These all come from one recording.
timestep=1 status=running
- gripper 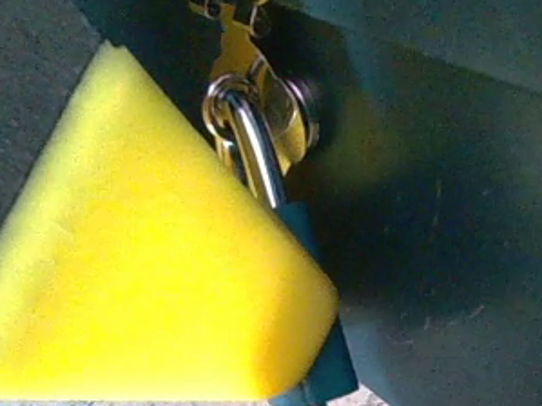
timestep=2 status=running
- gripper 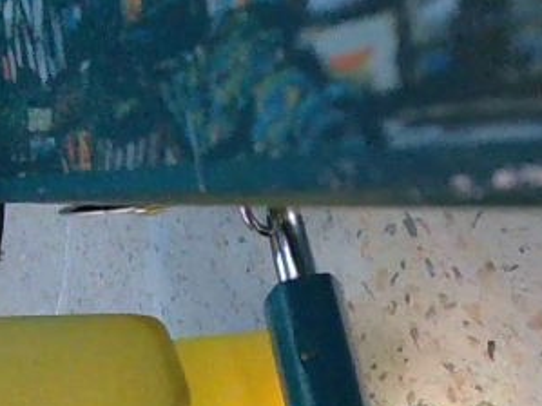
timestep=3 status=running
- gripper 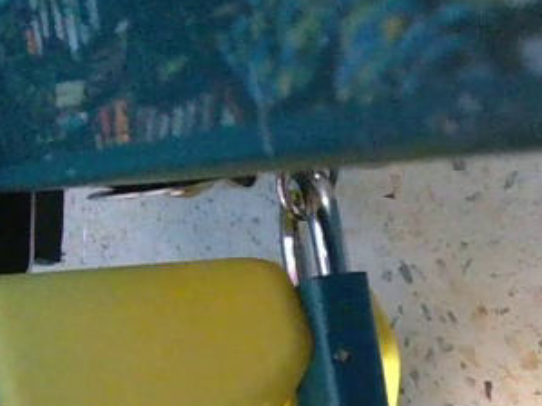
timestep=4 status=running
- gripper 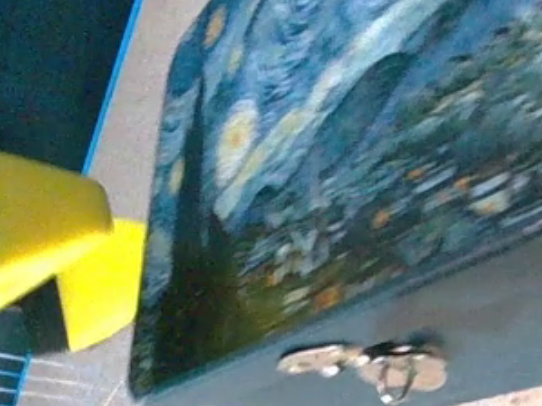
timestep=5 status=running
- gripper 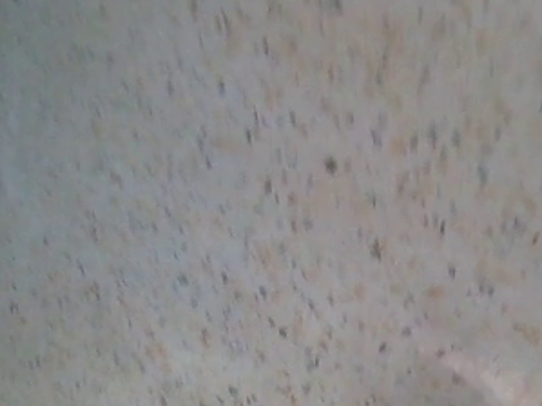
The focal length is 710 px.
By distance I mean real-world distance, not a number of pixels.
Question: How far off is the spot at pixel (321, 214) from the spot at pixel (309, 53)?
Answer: roughly 0.039 metres

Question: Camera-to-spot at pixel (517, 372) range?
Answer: roughly 0.134 metres

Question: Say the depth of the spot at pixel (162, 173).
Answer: roughly 0.224 metres

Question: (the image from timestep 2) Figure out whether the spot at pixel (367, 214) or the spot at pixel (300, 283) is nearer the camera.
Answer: the spot at pixel (300, 283)

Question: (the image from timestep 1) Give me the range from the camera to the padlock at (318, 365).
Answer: roughly 0.084 metres

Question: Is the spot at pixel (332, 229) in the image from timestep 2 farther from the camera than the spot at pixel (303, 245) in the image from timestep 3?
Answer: yes

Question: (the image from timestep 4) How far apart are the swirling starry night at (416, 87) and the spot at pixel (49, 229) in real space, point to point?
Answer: roughly 0.101 metres

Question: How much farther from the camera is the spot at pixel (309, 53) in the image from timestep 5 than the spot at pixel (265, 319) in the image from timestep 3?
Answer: 0.089 metres

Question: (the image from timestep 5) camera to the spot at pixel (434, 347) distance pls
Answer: roughly 0.149 metres

